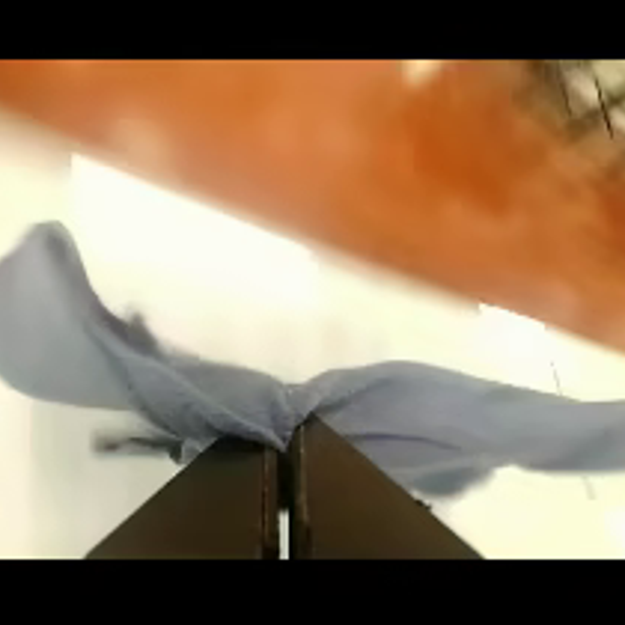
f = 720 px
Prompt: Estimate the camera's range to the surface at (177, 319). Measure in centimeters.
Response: About 63.3 centimeters.

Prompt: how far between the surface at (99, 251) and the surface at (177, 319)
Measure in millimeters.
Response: About 89 millimeters.

